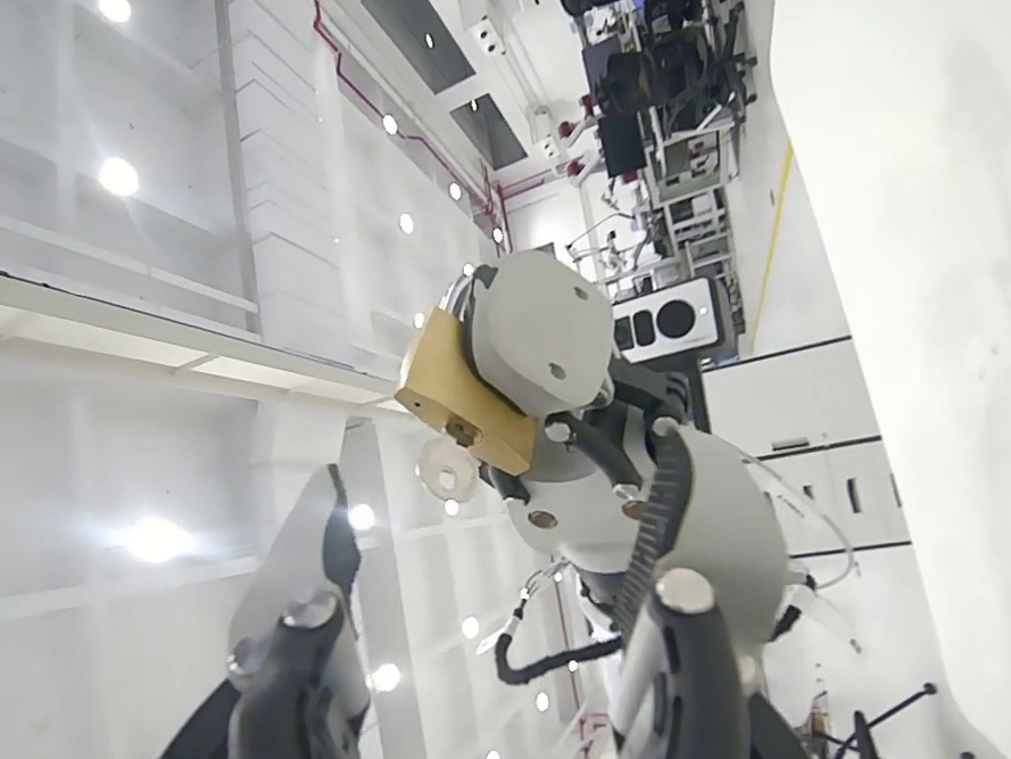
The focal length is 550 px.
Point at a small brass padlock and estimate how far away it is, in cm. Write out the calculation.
Position in the image: (460, 394)
Opposite edges: (409, 349), (535, 433)
Apparent size = sqrt((535 - 409)^2 + (433 - 349)^2) = 151 px
True size ≈ 6.2 cm
Distance = focal length * true size / apparent size = 550 * 6.2 / 151 = 22.6 cm
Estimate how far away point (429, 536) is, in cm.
545.4
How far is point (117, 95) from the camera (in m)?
3.671
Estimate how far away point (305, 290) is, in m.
4.367
